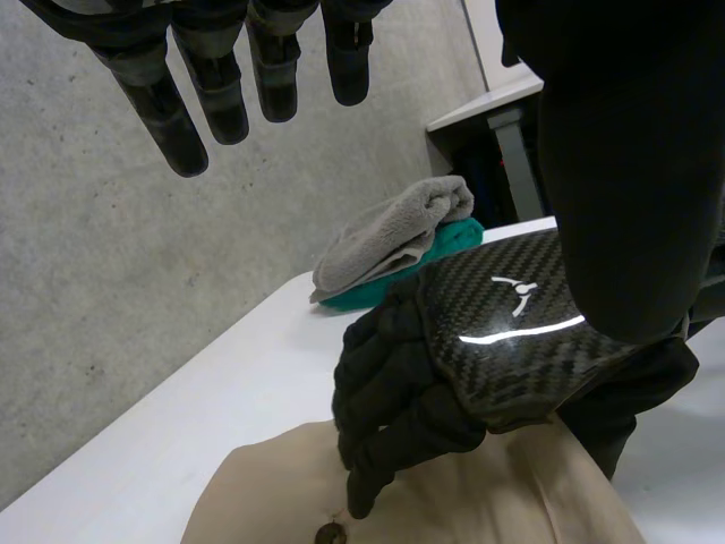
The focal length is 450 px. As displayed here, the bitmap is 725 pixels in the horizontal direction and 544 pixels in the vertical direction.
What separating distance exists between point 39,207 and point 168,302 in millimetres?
216

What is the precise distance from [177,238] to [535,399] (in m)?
0.687

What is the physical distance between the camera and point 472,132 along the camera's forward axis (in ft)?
6.039

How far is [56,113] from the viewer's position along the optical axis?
0.605m

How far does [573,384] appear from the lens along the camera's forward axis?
0.554 feet

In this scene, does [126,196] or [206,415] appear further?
[126,196]

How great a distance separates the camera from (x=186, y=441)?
469 millimetres

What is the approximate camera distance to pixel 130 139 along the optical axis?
2.266ft

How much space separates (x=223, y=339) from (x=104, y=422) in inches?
8.29

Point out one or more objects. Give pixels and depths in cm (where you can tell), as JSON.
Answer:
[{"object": "beige cloth", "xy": [476, 499]}, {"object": "grey towel", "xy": [397, 232], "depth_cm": 52.6}]

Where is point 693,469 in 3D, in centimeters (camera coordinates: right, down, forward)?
(18.1, 10.6, 24.1)

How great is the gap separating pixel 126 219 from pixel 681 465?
0.706 metres

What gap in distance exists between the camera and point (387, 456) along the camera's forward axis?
7.51 inches

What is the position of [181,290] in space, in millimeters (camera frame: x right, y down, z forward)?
(-298, 24, 726)

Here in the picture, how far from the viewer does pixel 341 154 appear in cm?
118.6

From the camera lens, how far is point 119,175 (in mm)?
668

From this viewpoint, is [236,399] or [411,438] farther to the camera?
[236,399]
